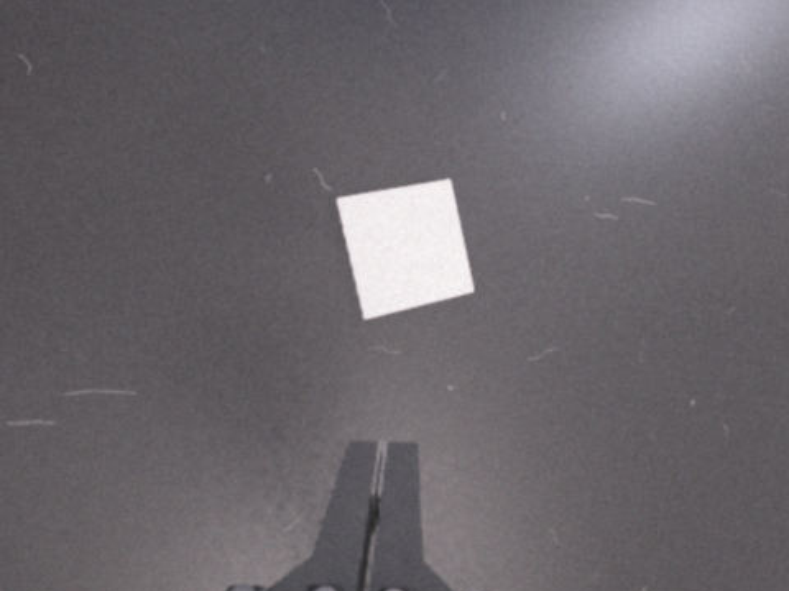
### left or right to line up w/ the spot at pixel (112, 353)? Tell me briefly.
Left, as far as I can tell.

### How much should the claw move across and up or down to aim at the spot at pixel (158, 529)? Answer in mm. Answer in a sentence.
Go 117mm left and 97mm down.

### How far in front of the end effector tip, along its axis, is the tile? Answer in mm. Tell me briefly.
Around 143mm forward.

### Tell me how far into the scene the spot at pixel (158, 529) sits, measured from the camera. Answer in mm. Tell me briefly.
Roughly 216mm.

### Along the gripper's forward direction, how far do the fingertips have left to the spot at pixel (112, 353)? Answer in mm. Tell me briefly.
Around 83mm to go.

